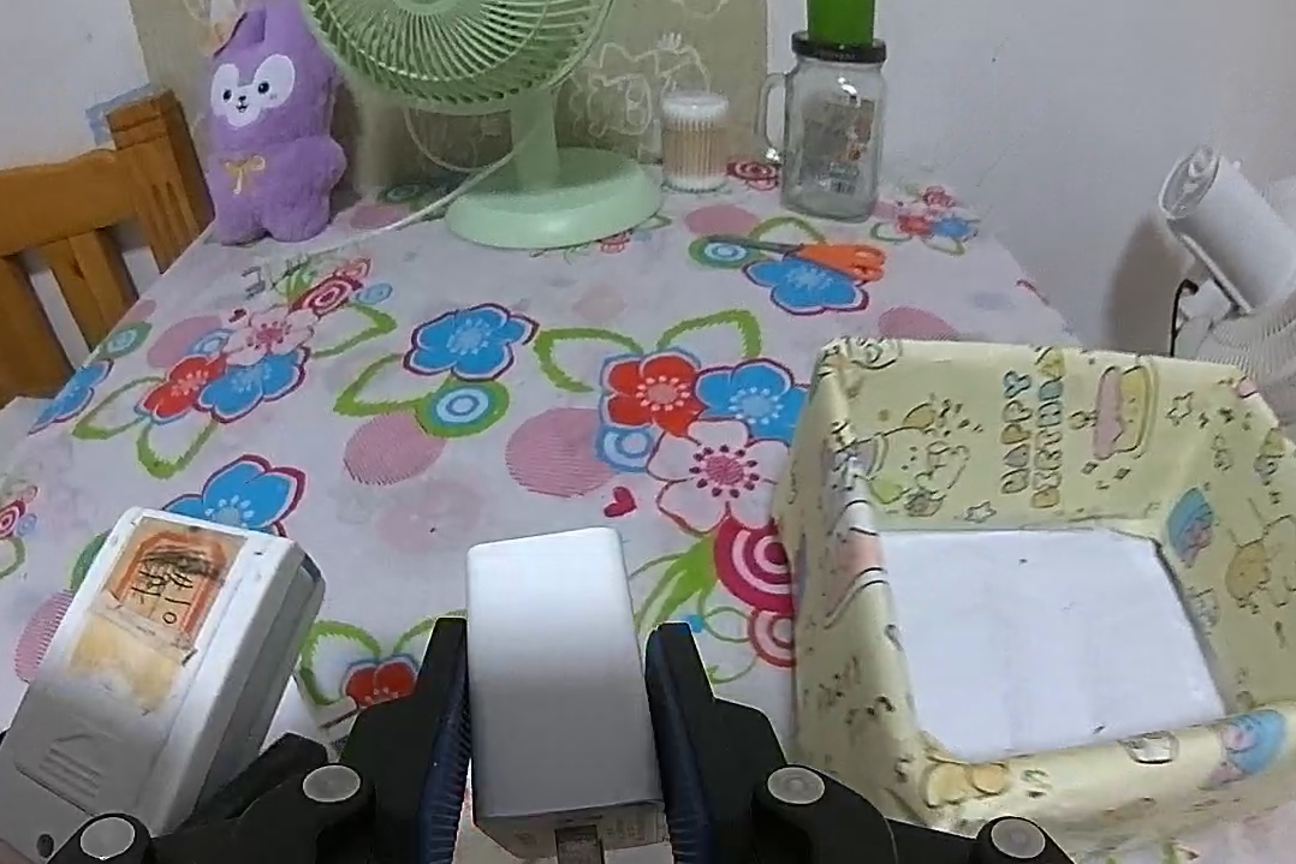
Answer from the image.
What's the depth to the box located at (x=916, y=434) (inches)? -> roughly 9.6 inches
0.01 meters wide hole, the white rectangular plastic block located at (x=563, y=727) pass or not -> nope
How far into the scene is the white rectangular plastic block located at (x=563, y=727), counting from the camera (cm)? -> roughly 9.6 centimeters
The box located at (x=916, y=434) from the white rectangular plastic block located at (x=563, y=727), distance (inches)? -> roughly 7.9 inches
